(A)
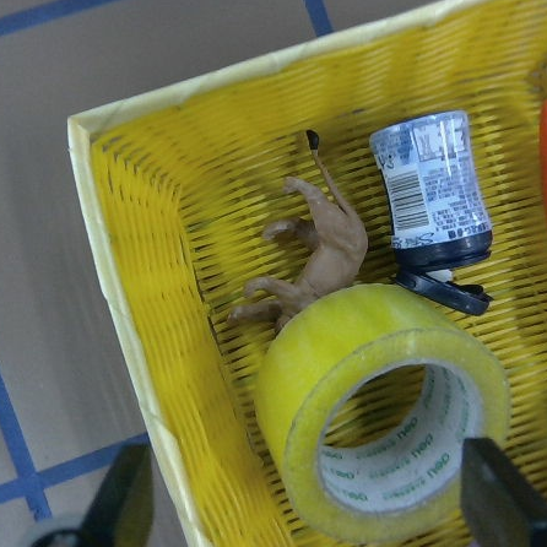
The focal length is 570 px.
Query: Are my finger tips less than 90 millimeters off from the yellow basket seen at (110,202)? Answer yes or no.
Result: No
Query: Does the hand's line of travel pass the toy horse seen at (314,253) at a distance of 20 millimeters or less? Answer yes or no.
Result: No
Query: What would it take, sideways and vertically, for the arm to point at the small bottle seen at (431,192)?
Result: 68 millimeters right; 73 millimeters up
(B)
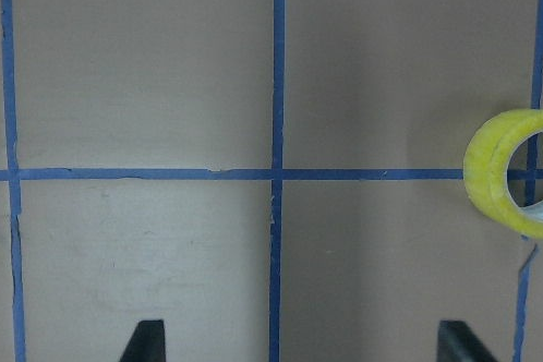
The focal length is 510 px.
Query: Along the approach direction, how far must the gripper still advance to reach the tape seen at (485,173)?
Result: 282 millimeters
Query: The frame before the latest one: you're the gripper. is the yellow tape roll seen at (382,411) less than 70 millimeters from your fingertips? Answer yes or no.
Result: No
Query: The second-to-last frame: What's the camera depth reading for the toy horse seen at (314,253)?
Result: 287 millimeters
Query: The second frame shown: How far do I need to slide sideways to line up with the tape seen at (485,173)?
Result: 182 millimeters right
